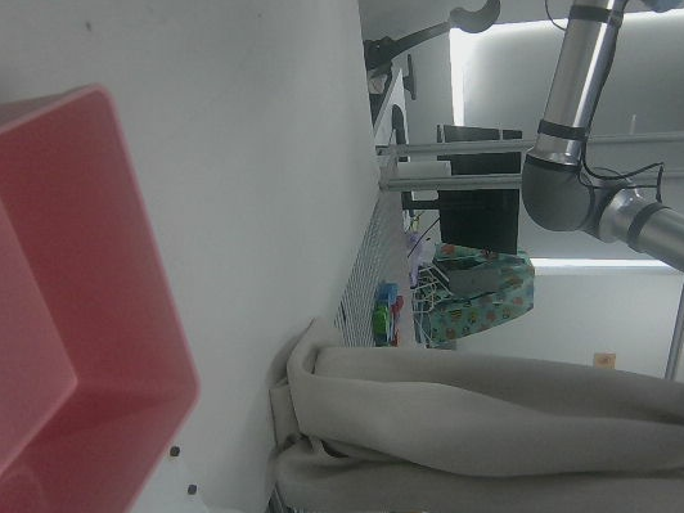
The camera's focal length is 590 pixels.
Going straight from the surface at (260,406) to the surface at (261,125) covers thirty-nine centimetres.
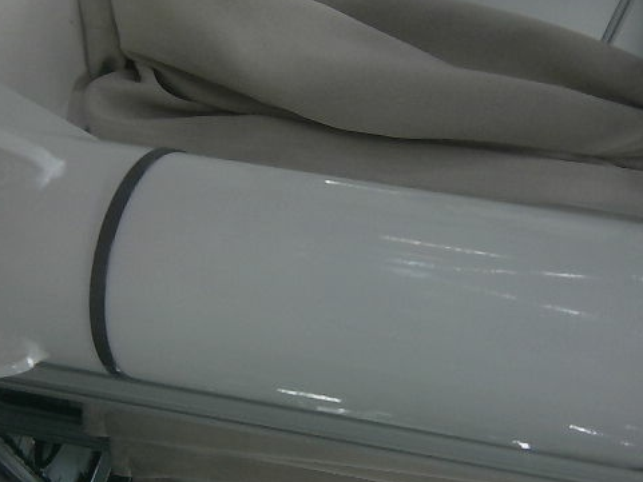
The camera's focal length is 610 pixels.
Going straight from the surface at (83,59) to the surface at (606,84) covers fifty-five centimetres.
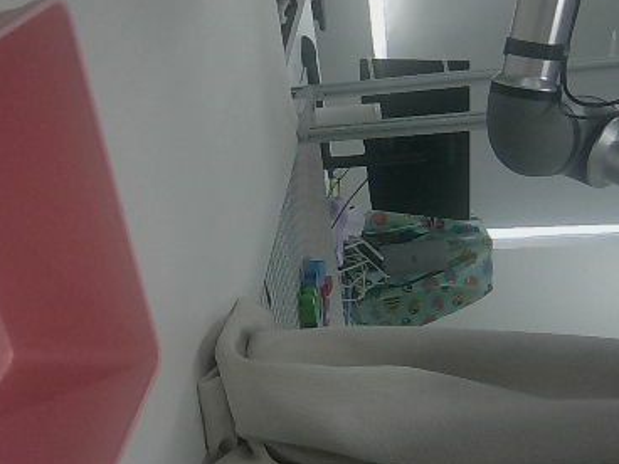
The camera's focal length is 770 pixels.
Going straight from the surface at (550,172) to the surface at (599,153) covers seven centimetres.
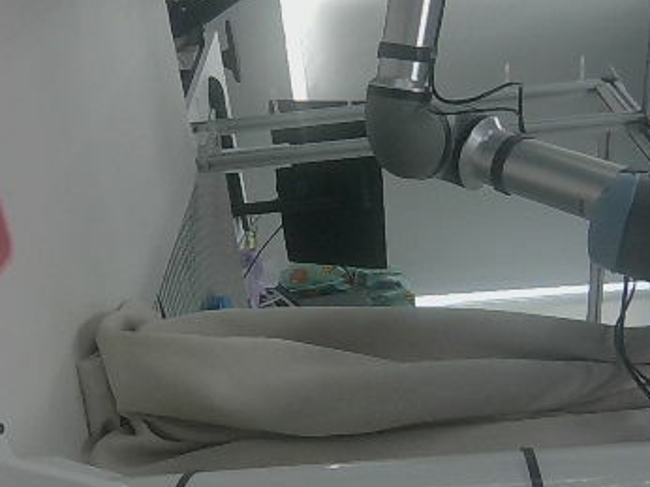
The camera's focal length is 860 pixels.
Going straight from the surface at (577,377) to the surface at (66,472) covers sixty-five centimetres.
